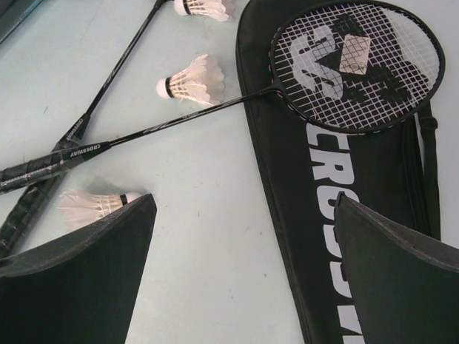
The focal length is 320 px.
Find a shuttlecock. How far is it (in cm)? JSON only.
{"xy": [195, 84], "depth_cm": 37.2}
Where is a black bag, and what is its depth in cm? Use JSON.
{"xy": [317, 163], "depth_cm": 39.3}
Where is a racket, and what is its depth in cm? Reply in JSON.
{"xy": [356, 55], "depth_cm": 43.1}
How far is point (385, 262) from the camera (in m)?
0.097
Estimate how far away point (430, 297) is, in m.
0.073
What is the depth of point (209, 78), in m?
0.378
